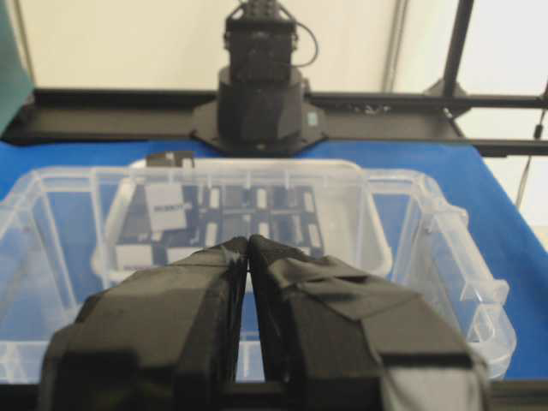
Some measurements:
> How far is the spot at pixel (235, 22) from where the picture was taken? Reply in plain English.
I'd say 0.608 meters.
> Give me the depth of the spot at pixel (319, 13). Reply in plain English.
Maybe 1.337 meters.
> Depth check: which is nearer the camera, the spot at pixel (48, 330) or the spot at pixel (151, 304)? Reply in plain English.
The closer one is the spot at pixel (151, 304).
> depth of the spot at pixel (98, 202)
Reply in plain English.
I'd estimate 0.396 meters.
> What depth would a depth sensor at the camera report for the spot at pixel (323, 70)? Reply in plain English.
Close to 1.420 meters.
